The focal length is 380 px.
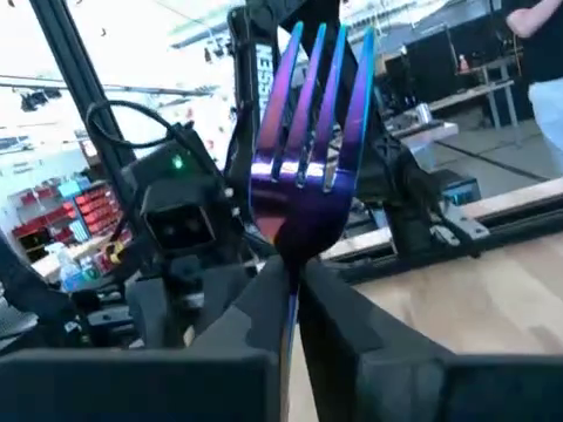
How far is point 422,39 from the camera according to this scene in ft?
15.117

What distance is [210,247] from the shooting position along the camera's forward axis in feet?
0.907

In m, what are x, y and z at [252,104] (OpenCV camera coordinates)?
(-0.029, -0.107, 0.383)

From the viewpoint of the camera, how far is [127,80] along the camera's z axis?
4.327 m

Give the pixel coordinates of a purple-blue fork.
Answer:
(304, 111)

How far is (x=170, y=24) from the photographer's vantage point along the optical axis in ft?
14.074

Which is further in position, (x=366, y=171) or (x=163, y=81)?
(x=163, y=81)

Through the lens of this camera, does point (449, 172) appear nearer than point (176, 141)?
No

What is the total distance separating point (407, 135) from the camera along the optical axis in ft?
6.520

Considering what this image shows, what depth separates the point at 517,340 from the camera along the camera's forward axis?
0.342 metres

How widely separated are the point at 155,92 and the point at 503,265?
181.12 inches

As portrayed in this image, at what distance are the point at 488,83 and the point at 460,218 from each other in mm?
4920

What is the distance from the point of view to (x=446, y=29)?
180.98 inches

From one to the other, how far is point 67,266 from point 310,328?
7.022 ft

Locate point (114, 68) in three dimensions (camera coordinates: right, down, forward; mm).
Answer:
(-1925, -1642, 4261)

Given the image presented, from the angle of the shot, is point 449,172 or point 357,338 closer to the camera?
point 357,338

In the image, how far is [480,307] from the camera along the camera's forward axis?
402 mm

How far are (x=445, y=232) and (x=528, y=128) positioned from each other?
4.923 m
